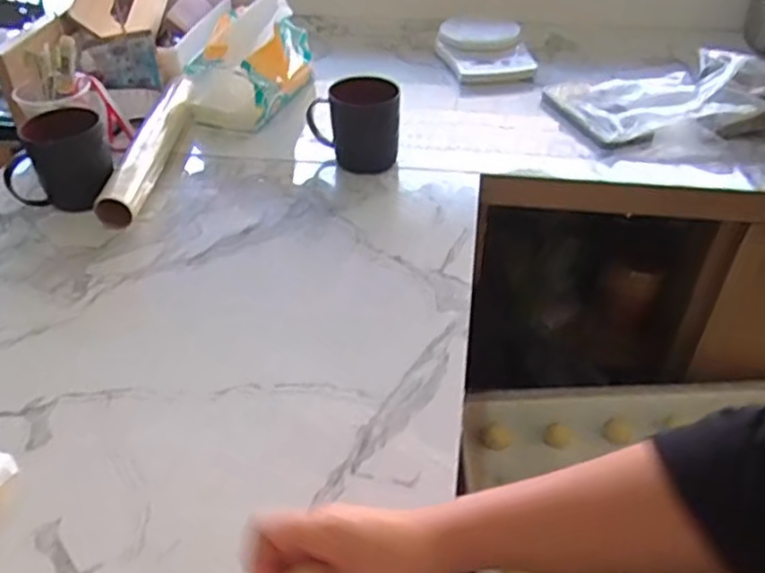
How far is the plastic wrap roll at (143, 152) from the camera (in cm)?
84.3
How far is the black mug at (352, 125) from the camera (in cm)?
81.1
